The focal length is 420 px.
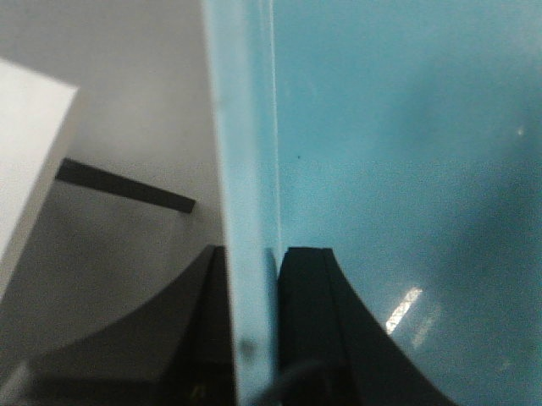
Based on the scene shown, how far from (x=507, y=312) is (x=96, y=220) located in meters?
0.96

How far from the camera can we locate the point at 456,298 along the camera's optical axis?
19.8 centimetres

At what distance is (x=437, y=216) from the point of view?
0.20m

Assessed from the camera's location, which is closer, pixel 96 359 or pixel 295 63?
pixel 96 359

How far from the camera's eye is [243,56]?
0.242ft

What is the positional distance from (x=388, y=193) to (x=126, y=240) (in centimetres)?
89.3

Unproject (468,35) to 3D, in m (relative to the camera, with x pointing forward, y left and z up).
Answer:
(0.188, -0.092, 0.067)

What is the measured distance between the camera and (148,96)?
103.6 centimetres

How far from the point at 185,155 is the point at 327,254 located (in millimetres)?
919

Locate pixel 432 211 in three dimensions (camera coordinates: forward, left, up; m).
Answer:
(0.198, -0.081, -0.013)

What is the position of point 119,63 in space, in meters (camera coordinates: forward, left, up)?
(1.044, 0.351, 0.302)

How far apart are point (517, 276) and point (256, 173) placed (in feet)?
0.57

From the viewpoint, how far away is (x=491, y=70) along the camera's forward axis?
189 mm

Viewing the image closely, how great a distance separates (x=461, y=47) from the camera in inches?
7.47

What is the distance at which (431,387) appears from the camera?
0.206 feet

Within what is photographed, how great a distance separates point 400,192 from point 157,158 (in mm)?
859

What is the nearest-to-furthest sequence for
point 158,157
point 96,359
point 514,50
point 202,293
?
point 96,359, point 202,293, point 514,50, point 158,157

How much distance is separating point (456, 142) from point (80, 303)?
988 mm

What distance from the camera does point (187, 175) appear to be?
3.222ft

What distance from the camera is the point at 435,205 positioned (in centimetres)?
19.8

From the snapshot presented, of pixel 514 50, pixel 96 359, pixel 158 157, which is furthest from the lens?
pixel 158 157

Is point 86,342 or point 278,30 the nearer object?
point 86,342

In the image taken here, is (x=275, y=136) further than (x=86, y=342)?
Yes
